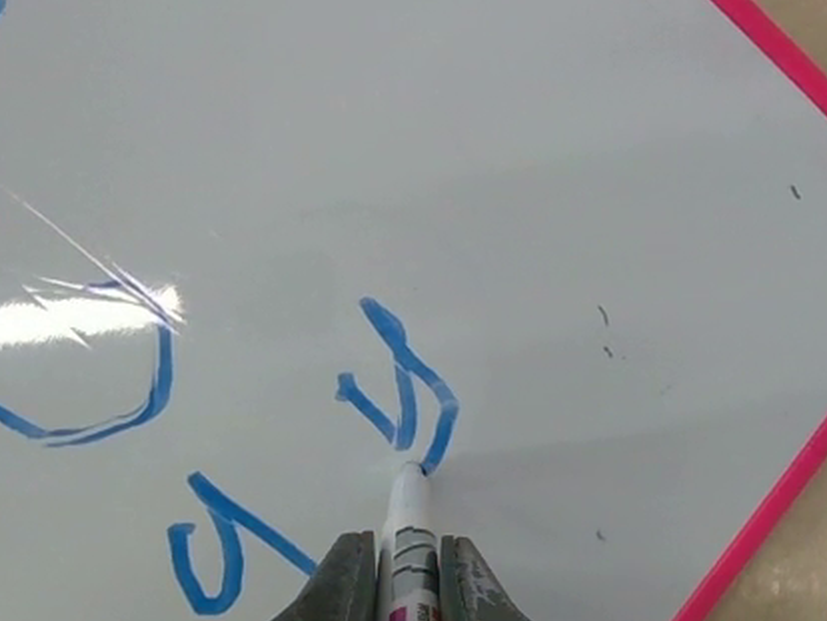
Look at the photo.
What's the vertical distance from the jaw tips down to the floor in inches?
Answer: The tips are 3.9 inches up.
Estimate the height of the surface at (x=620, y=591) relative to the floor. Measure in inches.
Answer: It's 1.7 inches up.
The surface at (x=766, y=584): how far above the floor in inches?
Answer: Its height is 0.0 inches.
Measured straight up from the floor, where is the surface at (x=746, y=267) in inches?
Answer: It's 2.5 inches up.
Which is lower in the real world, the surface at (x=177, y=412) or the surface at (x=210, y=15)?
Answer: The surface at (x=177, y=412) is lower.
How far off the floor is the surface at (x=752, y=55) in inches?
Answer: Its height is 3.3 inches.
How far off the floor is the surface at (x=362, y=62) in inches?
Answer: It's 4.6 inches up.
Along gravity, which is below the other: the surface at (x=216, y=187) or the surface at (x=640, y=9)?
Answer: It's the surface at (x=640, y=9).
